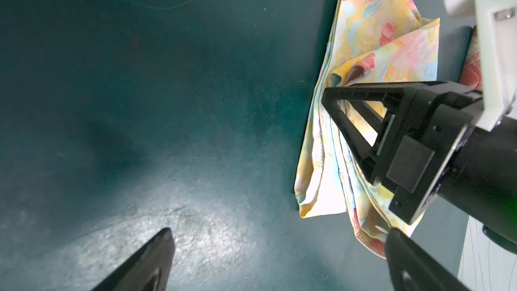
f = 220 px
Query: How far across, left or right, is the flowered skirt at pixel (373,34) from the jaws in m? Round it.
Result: 0.10 m to the right.
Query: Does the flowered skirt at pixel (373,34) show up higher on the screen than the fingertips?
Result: Yes.
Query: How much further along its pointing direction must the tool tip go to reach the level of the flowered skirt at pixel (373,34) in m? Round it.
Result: About 0.17 m.
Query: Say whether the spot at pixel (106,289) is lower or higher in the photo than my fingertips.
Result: Lower.
